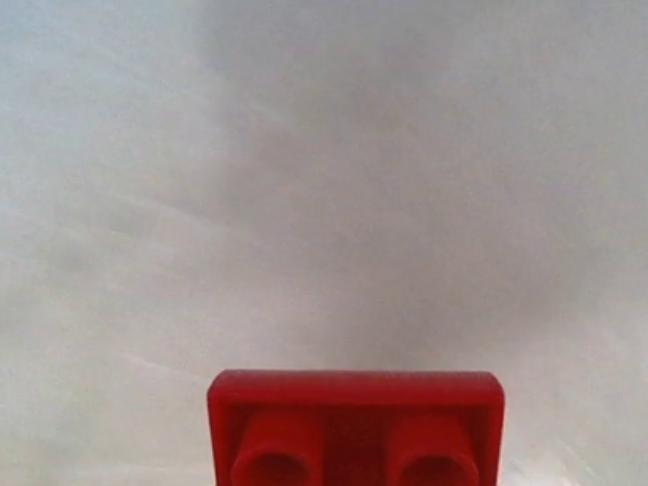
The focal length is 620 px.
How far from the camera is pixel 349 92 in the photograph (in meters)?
0.12

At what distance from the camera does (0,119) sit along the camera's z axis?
0.438ft

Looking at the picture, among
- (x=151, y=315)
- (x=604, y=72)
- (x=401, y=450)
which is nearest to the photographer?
(x=401, y=450)

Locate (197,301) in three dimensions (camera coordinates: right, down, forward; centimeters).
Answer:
(-2.7, 1.3, 13.2)

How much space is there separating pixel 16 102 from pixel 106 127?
2.0 centimetres

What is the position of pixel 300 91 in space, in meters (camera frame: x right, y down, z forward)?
(-0.004, -0.029, 0.122)

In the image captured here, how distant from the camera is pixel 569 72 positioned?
0.11 meters

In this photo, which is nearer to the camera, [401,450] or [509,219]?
[401,450]

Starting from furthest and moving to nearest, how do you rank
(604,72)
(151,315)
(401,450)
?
(151,315), (604,72), (401,450)

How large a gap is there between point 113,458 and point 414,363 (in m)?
0.07

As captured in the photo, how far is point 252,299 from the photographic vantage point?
0.427 ft

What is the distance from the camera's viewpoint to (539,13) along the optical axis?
112 millimetres

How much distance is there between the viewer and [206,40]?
0.405 ft

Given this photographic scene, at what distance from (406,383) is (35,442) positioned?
116 mm

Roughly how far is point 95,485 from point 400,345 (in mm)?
80

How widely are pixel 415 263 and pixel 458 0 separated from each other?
49 mm

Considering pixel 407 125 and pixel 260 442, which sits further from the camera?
pixel 407 125

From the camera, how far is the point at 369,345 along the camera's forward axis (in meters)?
0.13

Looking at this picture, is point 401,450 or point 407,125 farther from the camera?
point 407,125

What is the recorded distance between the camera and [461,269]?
0.12m

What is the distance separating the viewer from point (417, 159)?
120 millimetres

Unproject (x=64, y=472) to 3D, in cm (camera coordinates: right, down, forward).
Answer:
(-6.2, 5.5, 14.5)

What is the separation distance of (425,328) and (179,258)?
5.3 cm
